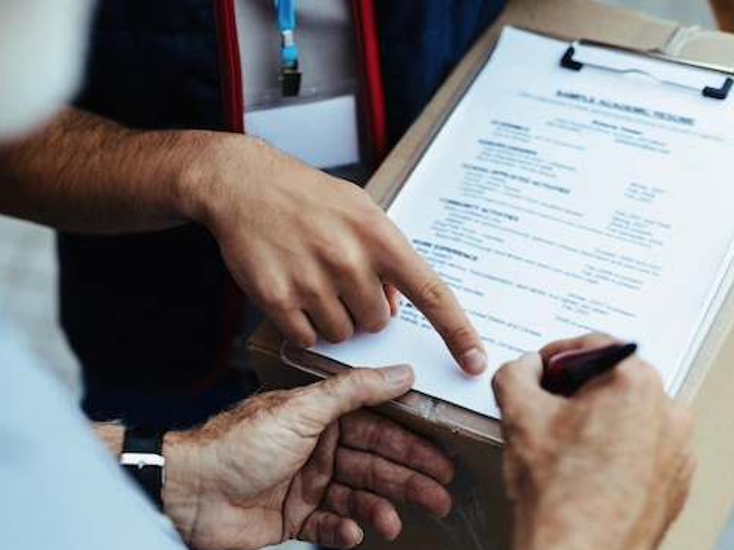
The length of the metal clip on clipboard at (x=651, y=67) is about 10.6 centimeters.
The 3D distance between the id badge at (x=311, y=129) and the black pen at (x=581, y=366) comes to 29.6 centimeters.
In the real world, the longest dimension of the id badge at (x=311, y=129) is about 7.7 centimeters.
